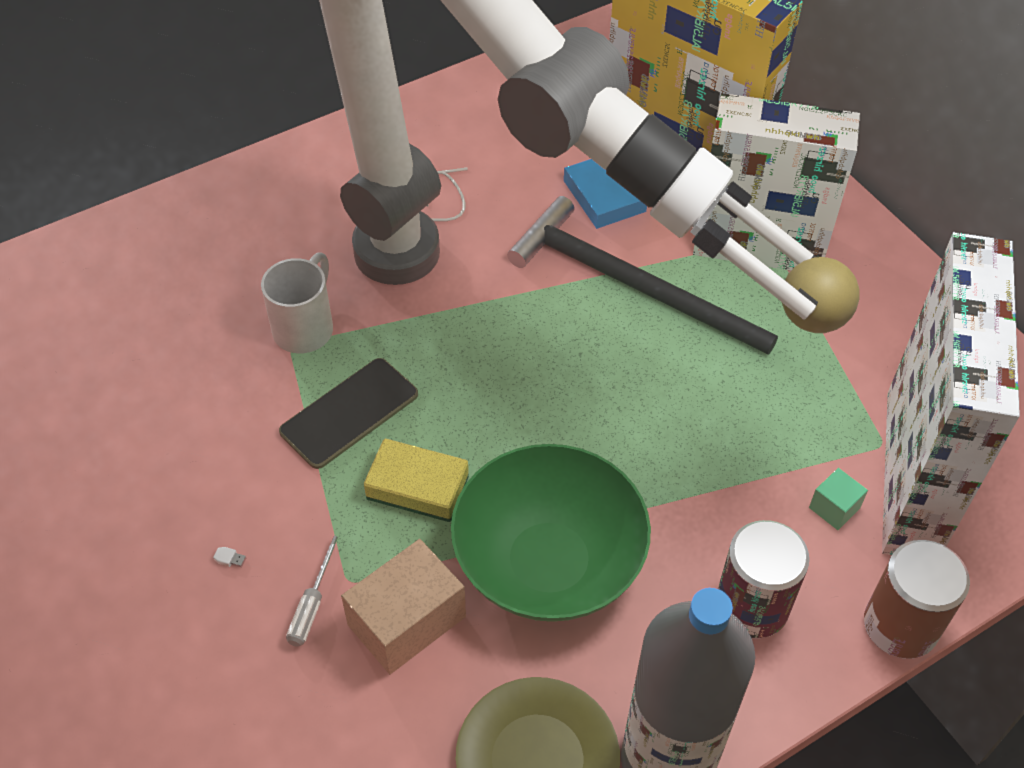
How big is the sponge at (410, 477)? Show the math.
Physical size ~ 9.8 cm
Endpoints: (371, 467), (460, 491)
Size in pixels = sqrt((460 - 371)**2 + (491 - 467)**2) = 92 px
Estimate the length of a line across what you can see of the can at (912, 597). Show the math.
Physical size ~ 7.2 cm
Endpoints: (879, 581), (952, 617)
Size in pixels = sqrt((952 - 879)**2 + (617 - 581)**2) = 81 px
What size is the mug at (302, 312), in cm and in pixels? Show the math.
Physical size ~ 10.6 cm
Endpoints: (291, 259), (311, 351)
Size in pixels = sqrt((311 - 291)**2 + (351 - 259)**2) = 94 px
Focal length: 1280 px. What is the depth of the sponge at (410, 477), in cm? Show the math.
Depth = focal length * physical size / size in pixels = 1280 * 9.8 / 92 = 136.3 cm
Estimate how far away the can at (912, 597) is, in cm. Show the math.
Depth = focal length * physical size / size in pixels = 1280 * 7.2 / 81 = 113.8 cm
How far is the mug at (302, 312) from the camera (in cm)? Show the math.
Depth = focal length * physical size / size in pixels = 1280 * 10.6 / 94 = 144.3 cm
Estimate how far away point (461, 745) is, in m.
1.18
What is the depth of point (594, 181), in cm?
160.0
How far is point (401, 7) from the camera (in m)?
3.15
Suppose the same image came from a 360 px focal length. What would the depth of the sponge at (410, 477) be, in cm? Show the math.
Depth = focal length * physical size / size in pixels = 360 * 9.8 / 92 = 38.3 cm
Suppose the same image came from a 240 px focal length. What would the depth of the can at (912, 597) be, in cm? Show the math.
Depth = focal length * physical size / size in pixels = 240 * 7.2 / 81 = 21.3 cm
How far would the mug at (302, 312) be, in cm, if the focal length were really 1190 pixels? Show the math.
Depth = focal length * physical size / size in pixels = 1190 * 10.6 / 94 = 134.2 cm
